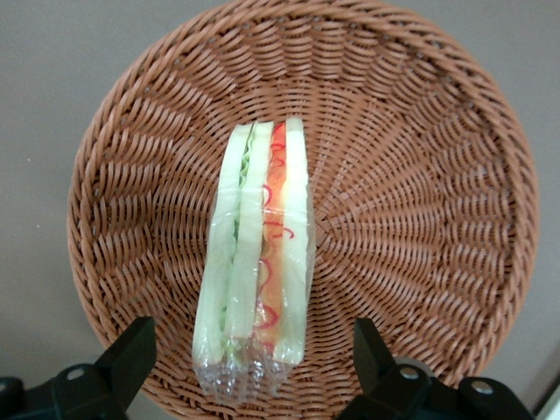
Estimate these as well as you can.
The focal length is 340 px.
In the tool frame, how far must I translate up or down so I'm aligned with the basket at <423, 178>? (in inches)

2.5 in up

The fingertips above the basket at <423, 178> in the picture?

no

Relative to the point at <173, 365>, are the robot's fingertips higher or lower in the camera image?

higher

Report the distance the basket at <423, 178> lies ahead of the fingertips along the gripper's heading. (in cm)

9.4 cm

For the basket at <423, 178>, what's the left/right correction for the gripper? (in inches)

4.5 in right

